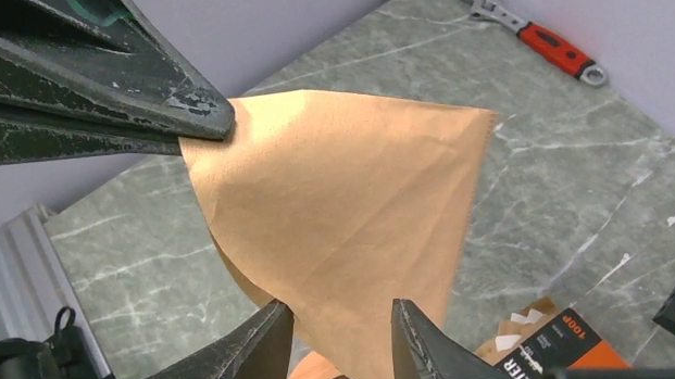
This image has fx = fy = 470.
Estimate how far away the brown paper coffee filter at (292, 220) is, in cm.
15.1
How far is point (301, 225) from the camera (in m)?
0.136
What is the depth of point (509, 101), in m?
0.619
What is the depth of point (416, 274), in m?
0.155
